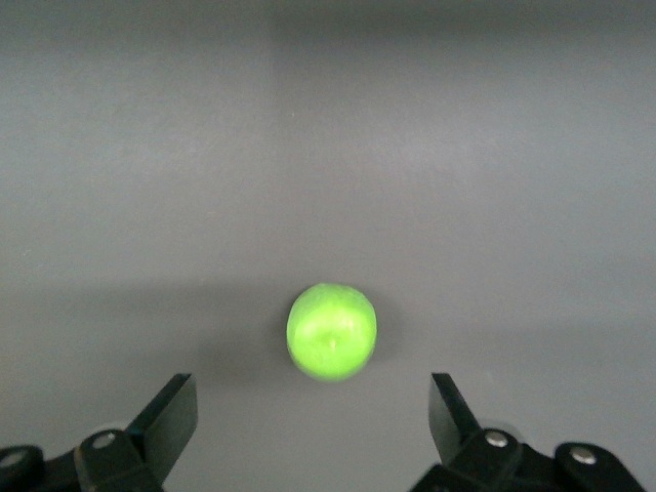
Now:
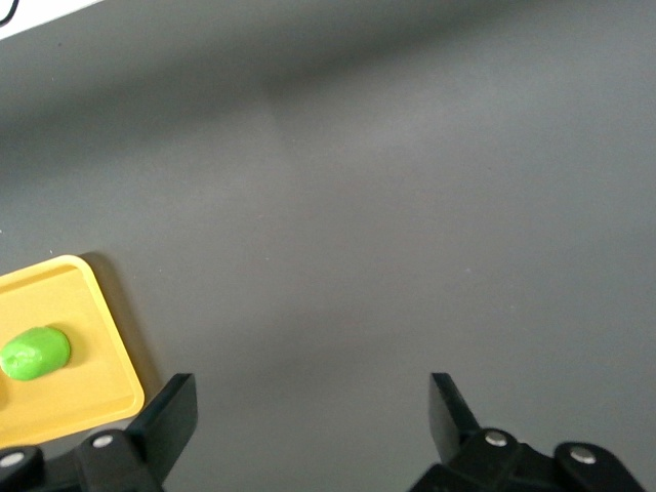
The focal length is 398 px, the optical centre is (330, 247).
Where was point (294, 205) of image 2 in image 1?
[269, 216]
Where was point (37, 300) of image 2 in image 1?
out of view
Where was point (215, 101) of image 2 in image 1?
[192, 19]
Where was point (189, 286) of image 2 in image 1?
[67, 293]
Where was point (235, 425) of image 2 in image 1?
out of view
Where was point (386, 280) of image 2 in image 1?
[376, 366]
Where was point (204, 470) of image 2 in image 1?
out of view
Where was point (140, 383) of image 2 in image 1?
out of view
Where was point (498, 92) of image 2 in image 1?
[616, 140]
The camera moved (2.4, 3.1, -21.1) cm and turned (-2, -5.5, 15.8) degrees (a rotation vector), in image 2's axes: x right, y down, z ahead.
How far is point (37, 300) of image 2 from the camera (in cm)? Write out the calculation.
Same point in image 1: out of view, so can't triangulate
Estimated depth ~ 61.9 cm
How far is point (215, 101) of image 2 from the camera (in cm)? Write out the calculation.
Same point in image 1: (192, 19)
Lens distortion: small
With the camera's turn undone = (192, 19) rotated by (2, 5.5, -15.8) degrees = (174, 49)
Shift in y = 49 - 101 = -52 px
Pixels from centre = 49 - 247 = -198 px
Depth = (focal length * move down - pixels from centre * move ahead) / shift = (398 * 3.1 - (-198) * (-21.1)) / (-52) = (1233.8 - 4177.8) / (-52) = -2944 / (-52) = 56.6 cm
